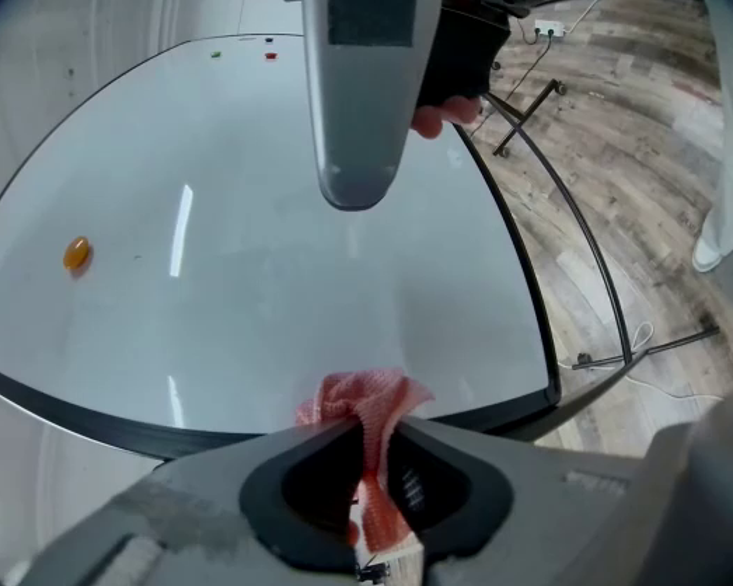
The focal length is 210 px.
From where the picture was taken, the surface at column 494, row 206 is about ten inches away.
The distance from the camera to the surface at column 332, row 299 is five inches.
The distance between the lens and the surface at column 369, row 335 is five inches.
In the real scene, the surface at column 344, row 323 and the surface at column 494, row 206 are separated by ten inches, point to point.
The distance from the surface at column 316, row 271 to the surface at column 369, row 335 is two inches.
